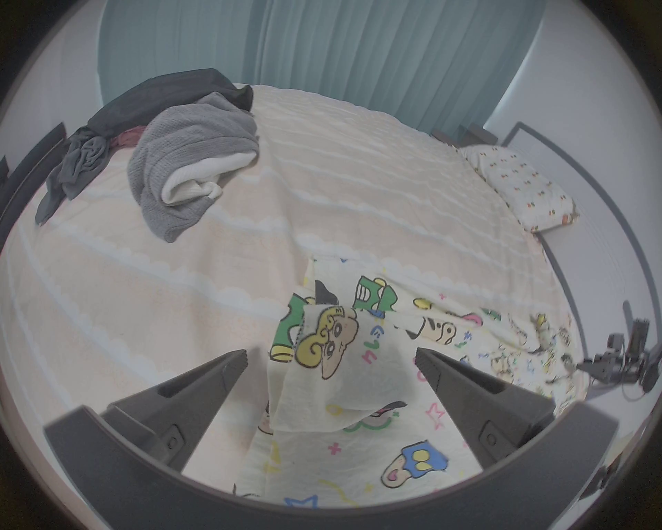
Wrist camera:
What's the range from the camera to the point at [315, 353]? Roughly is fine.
Maybe 9 cm.

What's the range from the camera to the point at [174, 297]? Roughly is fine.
Maybe 11 cm.

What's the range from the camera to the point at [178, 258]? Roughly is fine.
Maybe 13 cm.

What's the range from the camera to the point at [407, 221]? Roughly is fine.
Maybe 23 cm.

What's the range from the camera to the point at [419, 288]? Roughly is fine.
Maybe 16 cm.

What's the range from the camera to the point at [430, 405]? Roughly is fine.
Maybe 10 cm.

